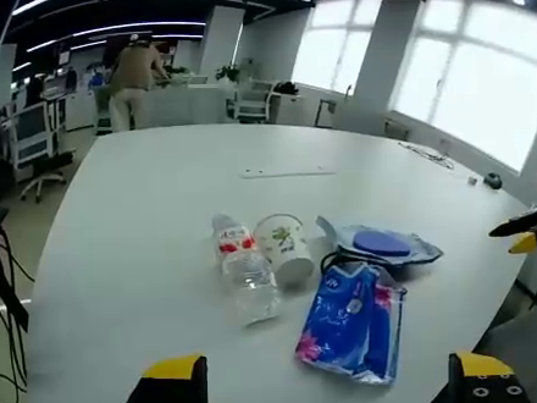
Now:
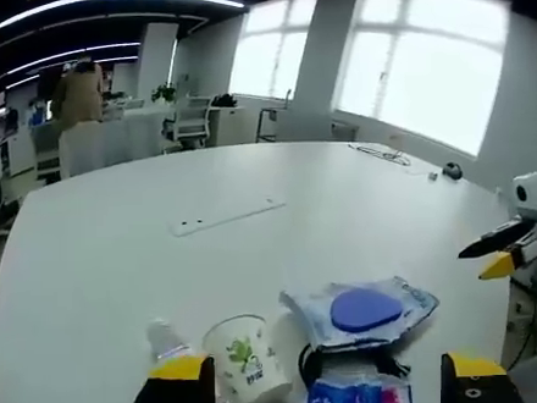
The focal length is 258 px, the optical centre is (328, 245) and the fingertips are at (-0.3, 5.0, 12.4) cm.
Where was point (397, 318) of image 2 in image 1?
[405, 255]
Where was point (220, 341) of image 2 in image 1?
[268, 227]
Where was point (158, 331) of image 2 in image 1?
[221, 220]
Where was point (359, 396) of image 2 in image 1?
[360, 282]
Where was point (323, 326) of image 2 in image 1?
[346, 243]
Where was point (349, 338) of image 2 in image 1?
[363, 252]
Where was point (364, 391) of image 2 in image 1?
[364, 280]
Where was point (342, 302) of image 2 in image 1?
[364, 234]
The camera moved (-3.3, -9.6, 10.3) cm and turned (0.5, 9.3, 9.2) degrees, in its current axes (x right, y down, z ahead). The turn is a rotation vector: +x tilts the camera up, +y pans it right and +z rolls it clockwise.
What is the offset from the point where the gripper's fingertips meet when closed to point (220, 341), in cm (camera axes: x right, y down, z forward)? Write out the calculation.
Same point in image 1: (268, 227)
Lens distortion: too large to triangulate
Depth ~ 21.5 cm
Right of the camera ~ -10.1 cm
Down from the camera ~ 9.0 cm
From the fingertips = (right, down, depth) - fingertips = (-10.1, 9.0, 21.5) - (-0.3, 5.0, 12.4) = (-9.8, 4.0, 9.1) cm
Would closing now pinch that exact spot? no
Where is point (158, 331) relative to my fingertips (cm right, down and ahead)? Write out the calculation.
Same point in image 1: (221, 220)
Lens distortion: too large to triangulate
Depth ~ 21.7 cm
Right of the camera ~ -17.9 cm
Down from the camera ~ 9.0 cm
From the fingertips = (right, down, depth) - fingertips = (-17.9, 9.0, 21.7) - (-0.3, 5.0, 12.4) = (-17.6, 4.0, 9.3) cm
Would closing now pinch that exact spot? no
